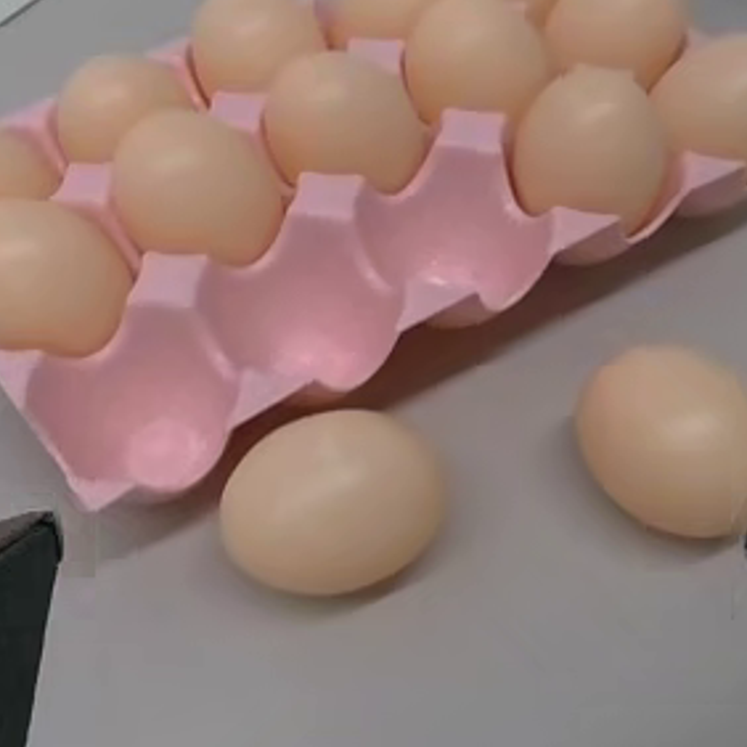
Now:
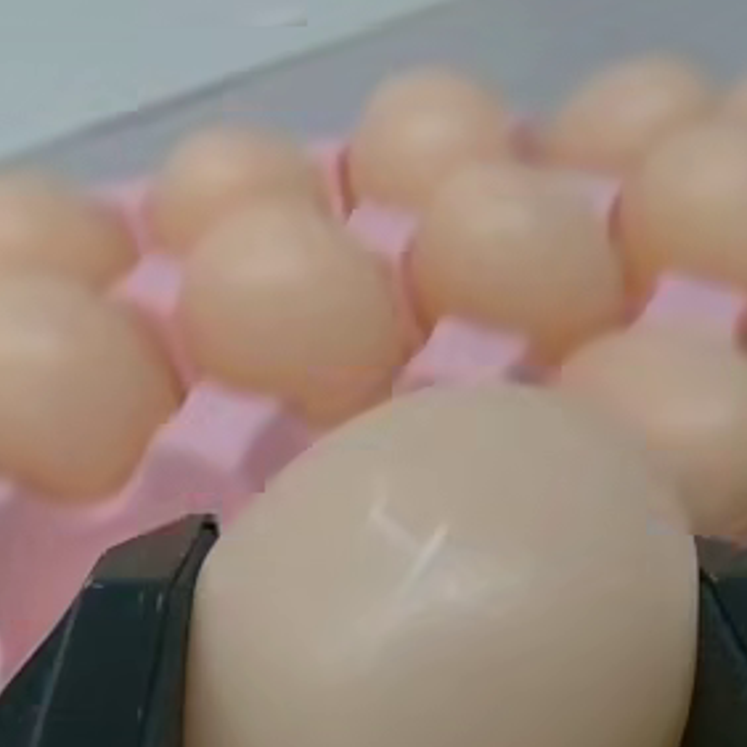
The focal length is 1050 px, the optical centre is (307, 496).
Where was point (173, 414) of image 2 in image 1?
[135, 280]
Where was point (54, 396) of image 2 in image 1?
[50, 284]
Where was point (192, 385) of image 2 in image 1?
[140, 256]
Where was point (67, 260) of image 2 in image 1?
[11, 182]
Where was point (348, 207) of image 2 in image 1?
[204, 94]
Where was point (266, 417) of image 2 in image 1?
[201, 266]
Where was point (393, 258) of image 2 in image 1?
[253, 132]
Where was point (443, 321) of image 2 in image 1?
[303, 176]
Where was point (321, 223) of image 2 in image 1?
[195, 117]
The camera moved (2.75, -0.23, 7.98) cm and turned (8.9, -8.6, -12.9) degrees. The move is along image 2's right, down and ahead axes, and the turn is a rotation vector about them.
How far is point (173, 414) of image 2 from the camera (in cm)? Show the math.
Same point in image 1: (135, 280)
Lens distortion: small
With the camera's turn undone = (135, 280) rotated by (-8.9, 8.6, 12.9) degrees = (328, 432)
Disparity in x = 328 - 173 = 155 px
Pixels from centre = 328 - 307 = 21 px
Depth = (focal length * move right - pixels from centre * move ahead) / disparity = (1050 * 2.75 - 21 * 7.98) / 155 = (2887.5 - 167.58) / 155 = 2719.92 / 155 = 17.5 cm
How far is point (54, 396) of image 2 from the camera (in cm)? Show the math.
Same point in image 1: (50, 284)
Lens distortion: small
With the camera's turn undone = (50, 284) rotated by (-8.9, 8.6, 12.9) degrees = (248, 419)
Disparity in x = 248 - 54 = 194 px
Pixels from centre = 248 - 307 = -59 px
Depth = (focal length * move right - pixels from centre * move ahead) / disparity = (1050 * 2.75 - (-59) * 7.98) / 194 = (2887.5 - (-470.82)) / 194 = 3358.32 / 194 = 17.3 cm
